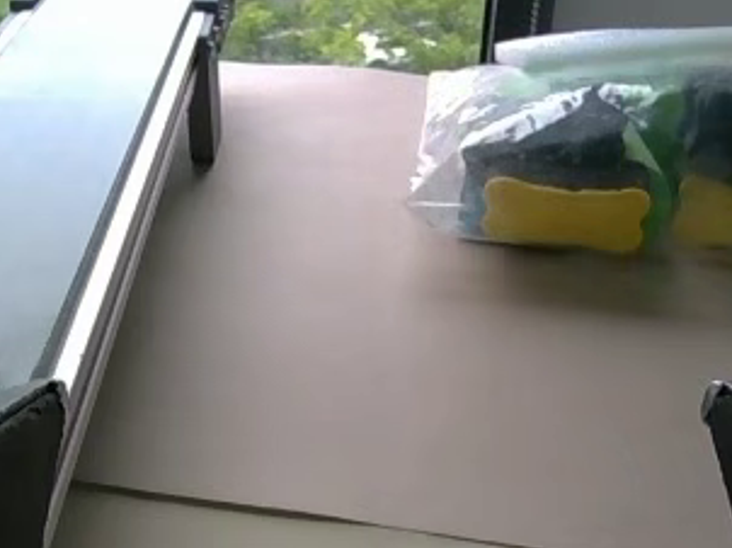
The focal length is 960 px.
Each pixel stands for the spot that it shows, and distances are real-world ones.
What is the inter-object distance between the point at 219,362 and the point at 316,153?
195 millimetres

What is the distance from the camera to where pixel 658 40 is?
0.438 m

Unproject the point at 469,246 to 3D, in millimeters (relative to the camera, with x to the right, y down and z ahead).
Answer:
(46, -12, 445)

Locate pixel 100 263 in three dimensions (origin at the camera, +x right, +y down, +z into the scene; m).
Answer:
(-0.078, -0.003, 0.276)

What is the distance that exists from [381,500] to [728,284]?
0.210 m

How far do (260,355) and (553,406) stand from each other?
11.0 centimetres

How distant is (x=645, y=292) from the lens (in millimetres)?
415

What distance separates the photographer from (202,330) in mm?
373

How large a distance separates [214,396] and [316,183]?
18.3cm

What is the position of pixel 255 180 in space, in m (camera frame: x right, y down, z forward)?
(-0.057, -0.047, 0.496)

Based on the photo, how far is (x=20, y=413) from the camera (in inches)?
3.47

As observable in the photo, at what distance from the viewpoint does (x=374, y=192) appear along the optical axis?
0.485 m

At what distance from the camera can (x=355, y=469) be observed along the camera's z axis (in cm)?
30.9

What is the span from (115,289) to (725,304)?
0.260m

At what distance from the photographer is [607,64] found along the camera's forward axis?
0.433 metres

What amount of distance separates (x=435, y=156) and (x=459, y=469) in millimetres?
181

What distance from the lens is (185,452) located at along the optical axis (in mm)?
309

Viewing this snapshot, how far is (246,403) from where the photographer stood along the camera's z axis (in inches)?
13.18
